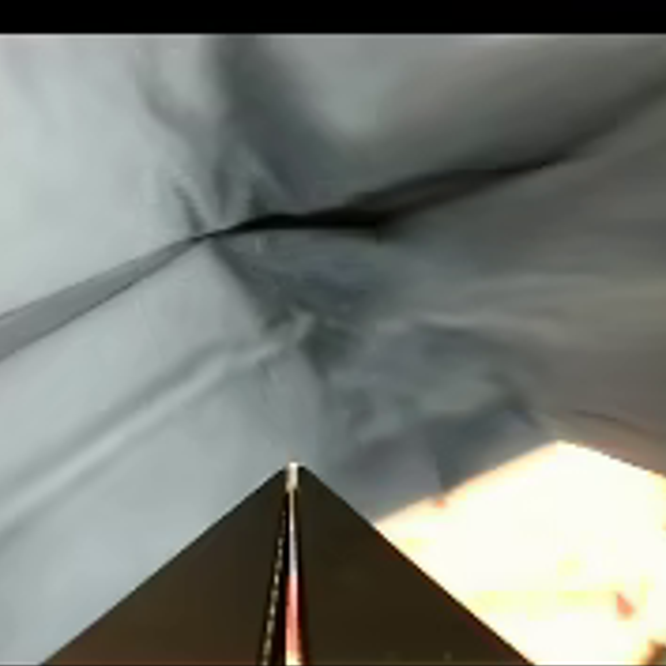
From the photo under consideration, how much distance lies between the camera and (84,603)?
28.4cm

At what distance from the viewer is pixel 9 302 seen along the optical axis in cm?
26.4

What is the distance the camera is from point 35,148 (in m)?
0.267

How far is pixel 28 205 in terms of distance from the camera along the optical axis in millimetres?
267

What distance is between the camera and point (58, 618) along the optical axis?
279mm

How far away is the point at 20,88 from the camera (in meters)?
0.263
